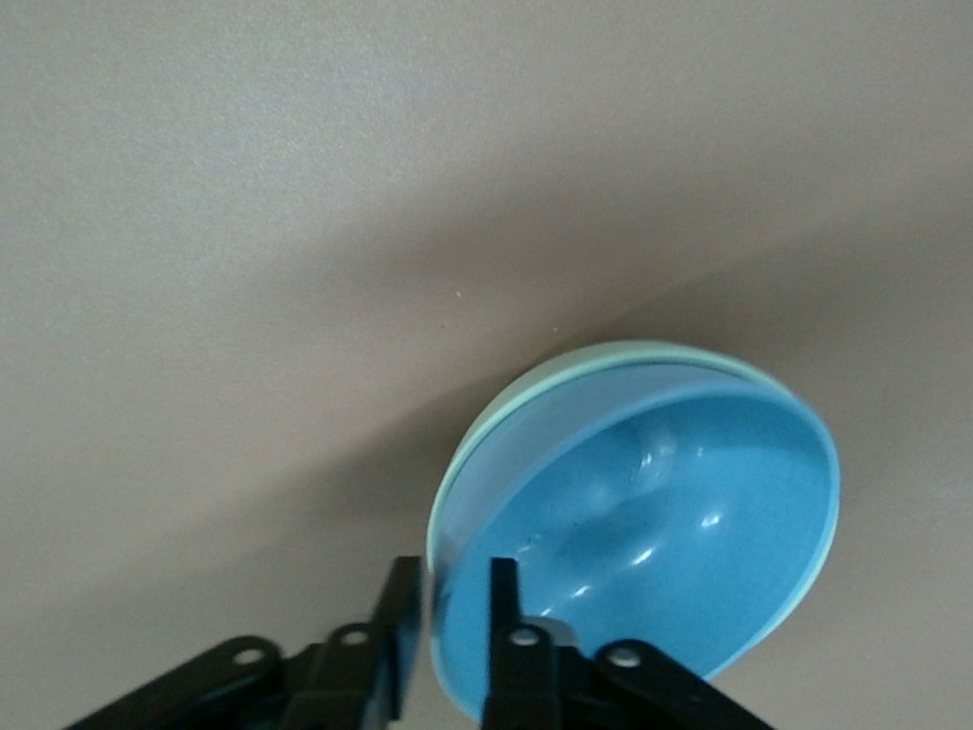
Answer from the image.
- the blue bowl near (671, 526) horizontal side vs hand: right
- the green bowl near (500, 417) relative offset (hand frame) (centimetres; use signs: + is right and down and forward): (+1.3, -4.5, +3.0)
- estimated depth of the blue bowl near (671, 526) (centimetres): 22.2
